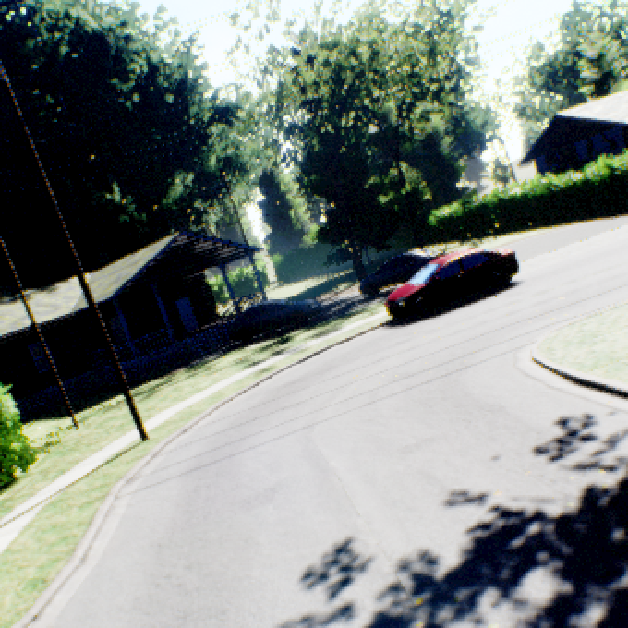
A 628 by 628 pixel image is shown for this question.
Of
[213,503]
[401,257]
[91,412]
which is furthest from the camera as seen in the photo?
[401,257]

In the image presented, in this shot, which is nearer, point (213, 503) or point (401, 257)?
point (213, 503)

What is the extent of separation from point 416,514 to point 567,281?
45.5 ft

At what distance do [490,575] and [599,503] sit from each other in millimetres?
1597

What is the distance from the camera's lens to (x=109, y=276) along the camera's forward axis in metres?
34.2

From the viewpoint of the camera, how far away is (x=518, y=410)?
9.73m

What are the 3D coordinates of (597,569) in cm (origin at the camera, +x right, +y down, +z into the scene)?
(256, 234, 531)

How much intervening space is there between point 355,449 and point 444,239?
168ft

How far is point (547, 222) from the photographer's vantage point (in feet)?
134

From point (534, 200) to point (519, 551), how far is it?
127 feet

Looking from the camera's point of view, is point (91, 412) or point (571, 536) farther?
point (91, 412)

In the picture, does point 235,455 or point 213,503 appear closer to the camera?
point 213,503

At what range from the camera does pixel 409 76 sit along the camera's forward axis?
5417 centimetres

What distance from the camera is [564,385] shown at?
33.7 ft

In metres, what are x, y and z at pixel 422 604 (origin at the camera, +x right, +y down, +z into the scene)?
(1.03, 2.81, 5.53)

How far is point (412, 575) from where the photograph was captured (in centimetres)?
605

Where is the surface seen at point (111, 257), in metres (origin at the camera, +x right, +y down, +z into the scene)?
(-17.13, -4.58, 49.60)

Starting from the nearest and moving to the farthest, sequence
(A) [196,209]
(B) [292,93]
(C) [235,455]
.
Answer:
(C) [235,455], (B) [292,93], (A) [196,209]

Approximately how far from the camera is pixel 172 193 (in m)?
50.8

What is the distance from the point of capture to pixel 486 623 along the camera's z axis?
5.03 m

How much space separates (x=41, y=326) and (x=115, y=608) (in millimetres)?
27428

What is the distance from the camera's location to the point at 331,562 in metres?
6.78

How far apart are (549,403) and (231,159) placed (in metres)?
58.6
